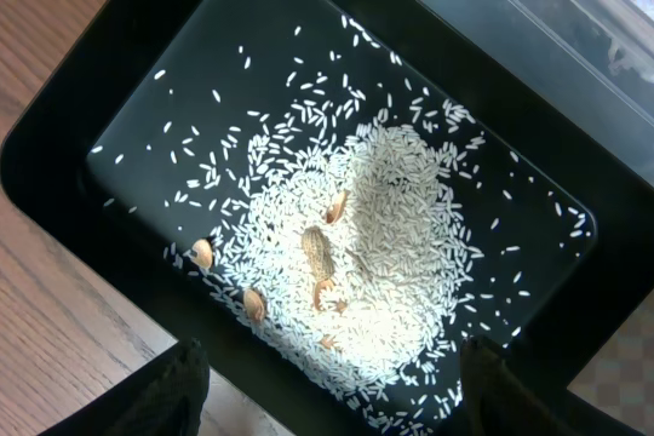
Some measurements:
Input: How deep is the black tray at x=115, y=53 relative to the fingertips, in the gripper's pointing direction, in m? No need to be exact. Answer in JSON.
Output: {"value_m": 0.14}
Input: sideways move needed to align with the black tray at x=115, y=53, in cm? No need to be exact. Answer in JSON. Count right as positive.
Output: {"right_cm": -11}
